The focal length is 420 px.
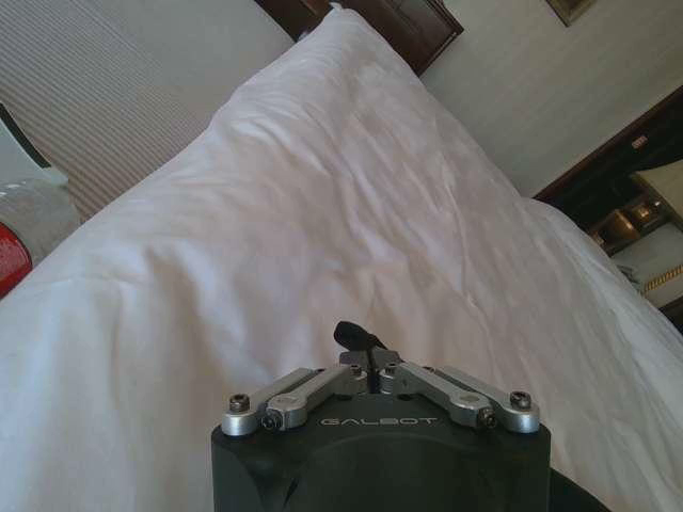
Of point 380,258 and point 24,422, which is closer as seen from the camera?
point 24,422

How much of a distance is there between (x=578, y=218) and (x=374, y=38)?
3036 millimetres

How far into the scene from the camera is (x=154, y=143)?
1.795 feet

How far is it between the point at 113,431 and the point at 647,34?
3.990 metres

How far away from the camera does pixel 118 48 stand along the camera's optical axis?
0.621m

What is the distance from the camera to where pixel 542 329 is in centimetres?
62.9

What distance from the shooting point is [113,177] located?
18.24 inches

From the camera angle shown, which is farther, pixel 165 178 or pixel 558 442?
pixel 558 442

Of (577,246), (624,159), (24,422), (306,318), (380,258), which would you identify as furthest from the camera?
(624,159)

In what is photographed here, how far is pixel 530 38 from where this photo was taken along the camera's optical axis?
306.6 cm

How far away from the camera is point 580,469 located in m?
0.419

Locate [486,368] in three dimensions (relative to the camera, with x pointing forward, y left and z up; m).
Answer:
(0.378, -0.128, -0.096)

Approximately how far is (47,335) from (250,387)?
0.096 meters

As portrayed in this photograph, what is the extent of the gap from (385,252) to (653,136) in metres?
3.784

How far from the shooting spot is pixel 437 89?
3.311 meters

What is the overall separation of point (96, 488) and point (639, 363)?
1.268m

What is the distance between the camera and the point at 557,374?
0.566 meters

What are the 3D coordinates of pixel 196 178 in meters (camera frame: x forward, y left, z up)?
(0.311, 0.109, 0.062)

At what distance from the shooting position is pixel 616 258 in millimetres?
2639

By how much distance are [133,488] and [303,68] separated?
2.258ft

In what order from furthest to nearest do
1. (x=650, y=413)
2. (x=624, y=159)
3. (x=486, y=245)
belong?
(x=624, y=159)
(x=650, y=413)
(x=486, y=245)

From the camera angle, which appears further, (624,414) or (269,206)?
(624,414)

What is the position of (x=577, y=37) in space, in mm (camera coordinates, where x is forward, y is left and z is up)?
(3034, -1699, 1635)
